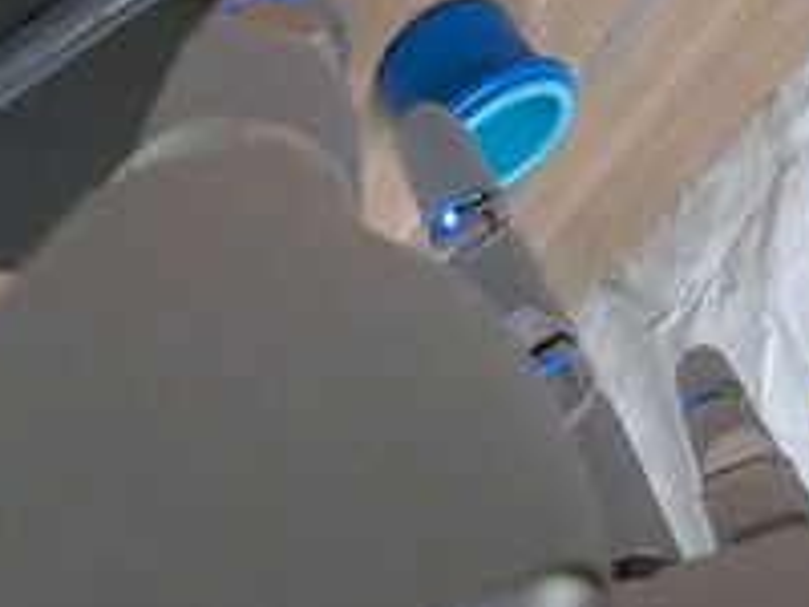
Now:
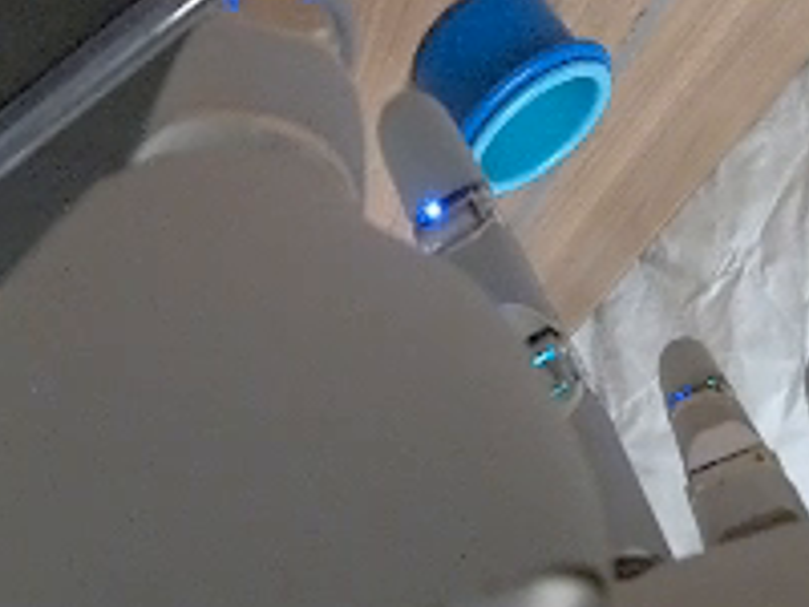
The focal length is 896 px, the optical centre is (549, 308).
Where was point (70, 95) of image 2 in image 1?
[12, 74]
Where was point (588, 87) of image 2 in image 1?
[550, 105]
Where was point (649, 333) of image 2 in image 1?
[612, 355]
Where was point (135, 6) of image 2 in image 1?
out of view
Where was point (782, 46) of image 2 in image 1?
[747, 80]
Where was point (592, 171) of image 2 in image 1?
[555, 193]
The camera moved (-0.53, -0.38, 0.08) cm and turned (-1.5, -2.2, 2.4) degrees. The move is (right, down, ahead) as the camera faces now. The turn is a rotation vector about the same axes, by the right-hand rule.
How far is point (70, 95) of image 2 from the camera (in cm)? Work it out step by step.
Match in image 1: (12, 74)
Lens distortion: small, but non-square pixels can throw off triangulation
Estimated depth ≈ 17.1 cm
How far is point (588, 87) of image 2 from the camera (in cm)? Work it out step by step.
Match in image 1: (550, 105)
Lens distortion: small, but non-square pixels can throw off triangulation
Estimated depth ≈ 38.0 cm
